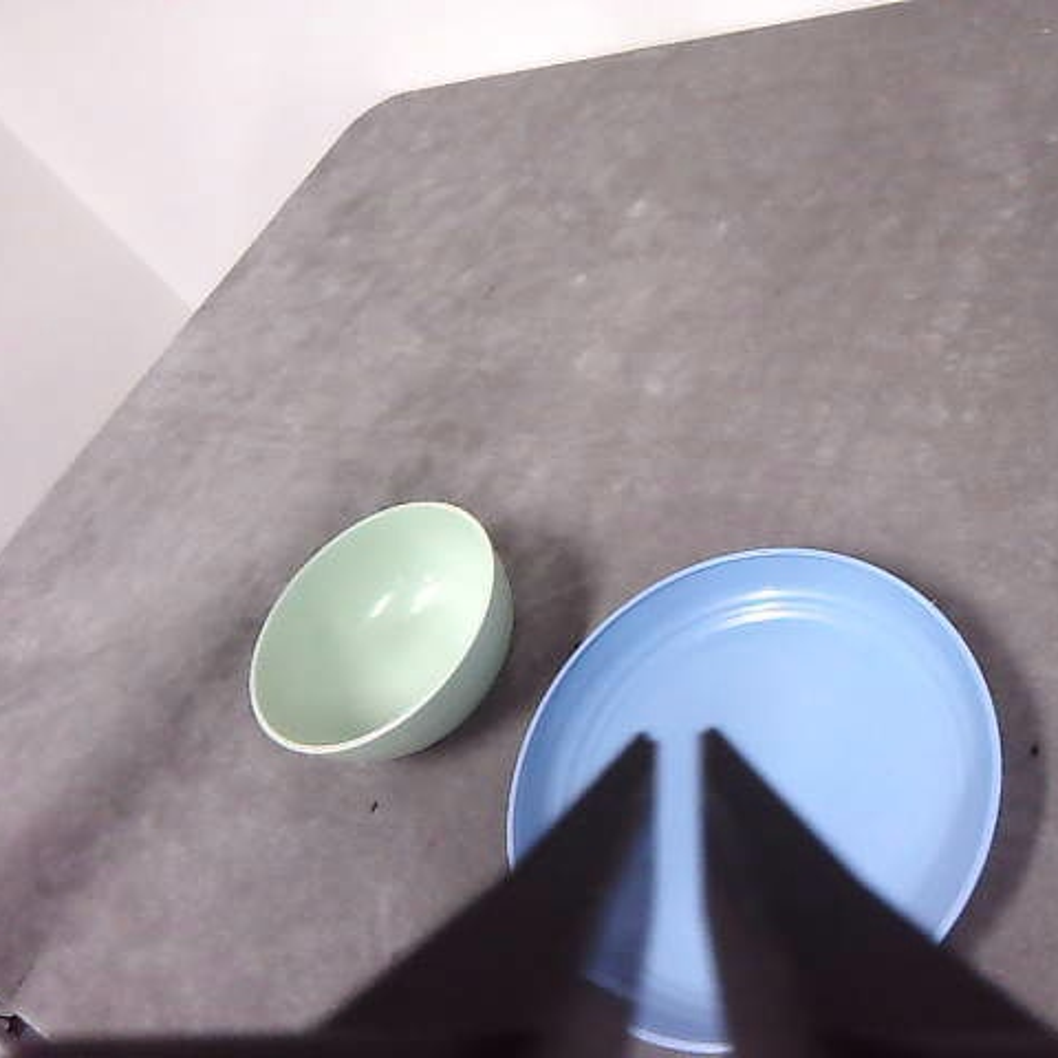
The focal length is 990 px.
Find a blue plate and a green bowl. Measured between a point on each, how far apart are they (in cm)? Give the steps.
Blue plate: at (840, 682), depth ≈ 40.8 cm
Green bowl: at (384, 640), depth ≈ 53.4 cm
Gap across the image ≈ 22.4 cm
Depth gap = 53.4 − 40.8 = 12.6 cm
Total distance = √(gap across the image² + depth gap²) = √(22.4² + 12.6²) = 25.7 cm
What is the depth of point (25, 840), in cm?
55.9
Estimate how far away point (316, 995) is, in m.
0.43
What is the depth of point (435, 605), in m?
0.53
